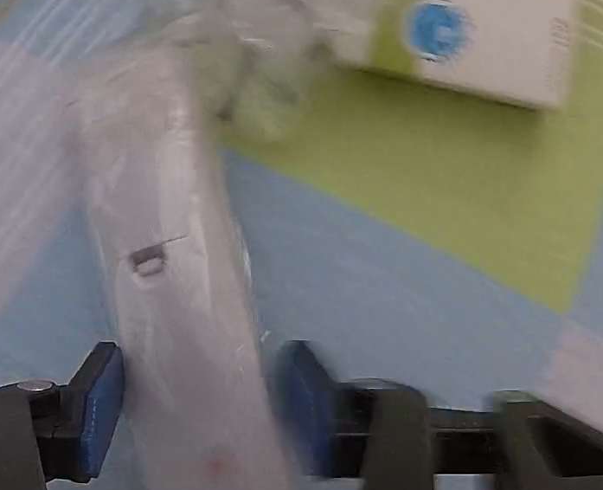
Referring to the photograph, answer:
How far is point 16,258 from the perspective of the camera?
18.0 cm

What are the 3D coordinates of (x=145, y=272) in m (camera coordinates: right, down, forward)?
(-0.033, 0.006, 0.134)

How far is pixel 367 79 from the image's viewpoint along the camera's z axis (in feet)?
0.641

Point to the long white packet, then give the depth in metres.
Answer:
(176, 294), 0.132 metres

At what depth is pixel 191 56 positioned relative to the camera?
0.173 metres

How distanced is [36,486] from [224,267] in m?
0.074

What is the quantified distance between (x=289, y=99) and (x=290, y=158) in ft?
0.058

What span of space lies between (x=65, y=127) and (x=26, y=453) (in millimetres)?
144

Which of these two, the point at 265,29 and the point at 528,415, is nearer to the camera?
the point at 528,415

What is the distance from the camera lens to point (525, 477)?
0.072 metres

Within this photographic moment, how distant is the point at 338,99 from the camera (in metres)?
0.194

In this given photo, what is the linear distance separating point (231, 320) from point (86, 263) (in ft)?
0.224

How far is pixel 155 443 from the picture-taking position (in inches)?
4.98

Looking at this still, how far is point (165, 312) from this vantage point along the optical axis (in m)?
0.132

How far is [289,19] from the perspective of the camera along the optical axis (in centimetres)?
17.2

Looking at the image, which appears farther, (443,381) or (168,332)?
(443,381)

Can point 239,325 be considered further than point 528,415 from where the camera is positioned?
Yes

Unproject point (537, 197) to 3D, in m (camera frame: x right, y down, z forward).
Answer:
(0.070, -0.013, 0.181)
